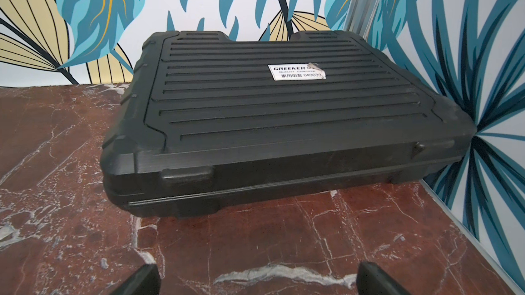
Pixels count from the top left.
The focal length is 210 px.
> Checking: how far is the white label @ (x=285, y=72) from the ribbed black plastic case @ (x=219, y=137)? In m, please. A rough figure will do. Digits only.
0.13
> How long is the ribbed black plastic case physically? In m, please. A rough figure will do. Digits only.
0.35
> Do you think the white label or the ribbed black plastic case is closer to the camera?
ribbed black plastic case
